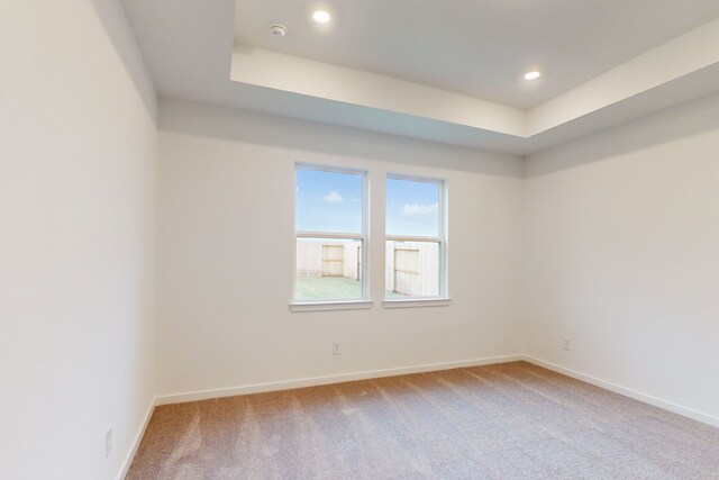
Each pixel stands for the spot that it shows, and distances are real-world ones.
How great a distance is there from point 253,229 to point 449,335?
8.22 feet

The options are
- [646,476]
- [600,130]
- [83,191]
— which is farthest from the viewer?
[600,130]

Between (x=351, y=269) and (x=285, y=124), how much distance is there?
161 cm

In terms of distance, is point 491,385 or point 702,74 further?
point 491,385

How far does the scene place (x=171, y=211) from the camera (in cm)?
291

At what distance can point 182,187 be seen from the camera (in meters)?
2.94

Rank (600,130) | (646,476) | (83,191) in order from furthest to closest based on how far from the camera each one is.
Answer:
(600,130)
(646,476)
(83,191)

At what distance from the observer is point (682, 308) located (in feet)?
9.36

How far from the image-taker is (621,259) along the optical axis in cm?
329

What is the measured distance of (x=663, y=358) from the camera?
2.95 metres

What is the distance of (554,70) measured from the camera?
2.94m

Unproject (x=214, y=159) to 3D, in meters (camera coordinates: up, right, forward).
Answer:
(0.73, -1.31, 3.04)

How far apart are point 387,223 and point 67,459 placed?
3.06 m

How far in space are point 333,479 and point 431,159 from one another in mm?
3195

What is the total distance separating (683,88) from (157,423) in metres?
4.74

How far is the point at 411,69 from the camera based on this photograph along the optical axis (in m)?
2.95

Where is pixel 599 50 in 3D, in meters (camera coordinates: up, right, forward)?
(1.48, 1.87, 2.64)

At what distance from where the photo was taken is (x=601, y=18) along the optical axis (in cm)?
229

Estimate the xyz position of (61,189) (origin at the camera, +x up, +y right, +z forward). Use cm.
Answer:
(18, -106, 120)

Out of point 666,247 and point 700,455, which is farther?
point 666,247

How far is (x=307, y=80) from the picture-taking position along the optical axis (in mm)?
2814

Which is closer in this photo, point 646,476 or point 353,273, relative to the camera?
point 646,476

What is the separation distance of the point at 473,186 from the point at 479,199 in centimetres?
18
